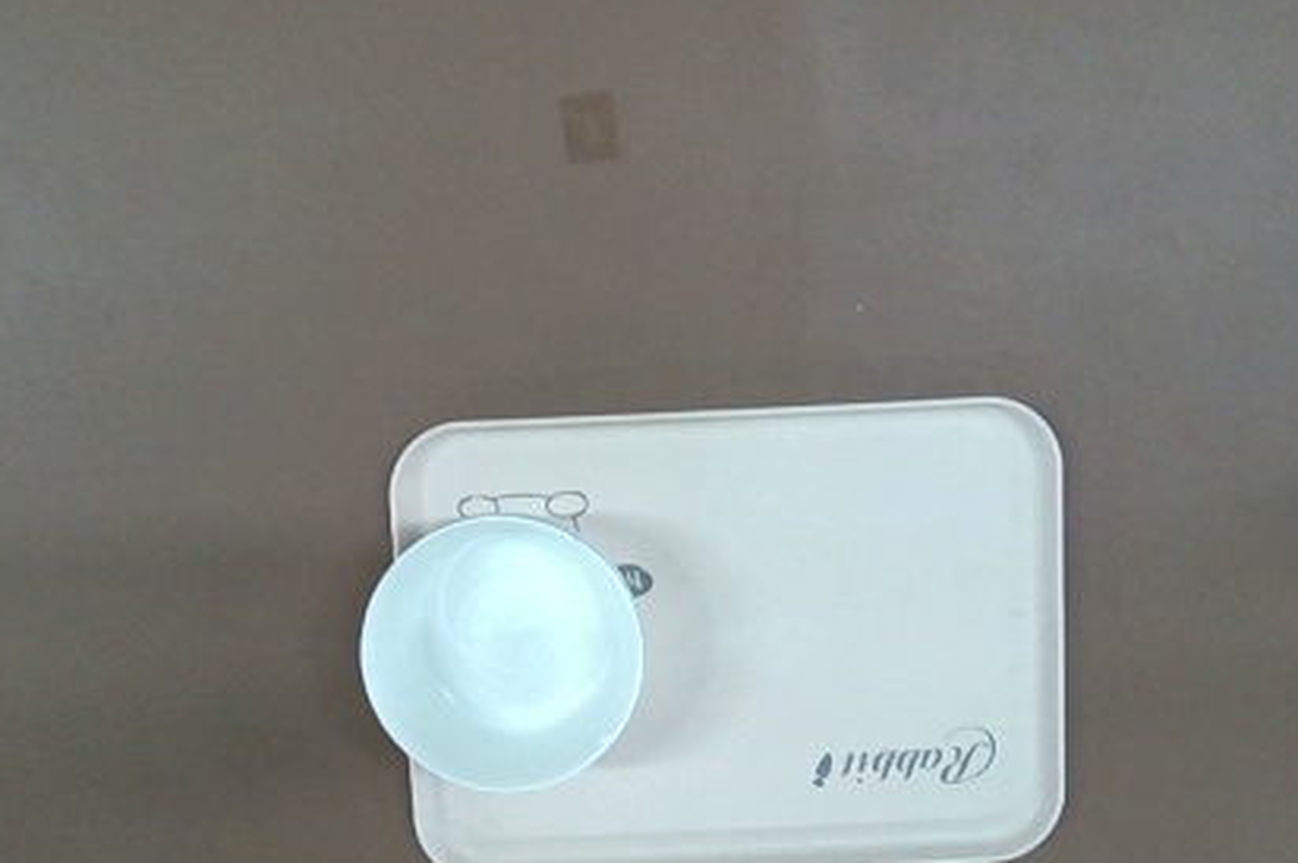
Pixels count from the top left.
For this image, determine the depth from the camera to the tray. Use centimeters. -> 56.5cm
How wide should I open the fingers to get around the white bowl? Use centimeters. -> 12.0cm
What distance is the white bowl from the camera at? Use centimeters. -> 55.5cm
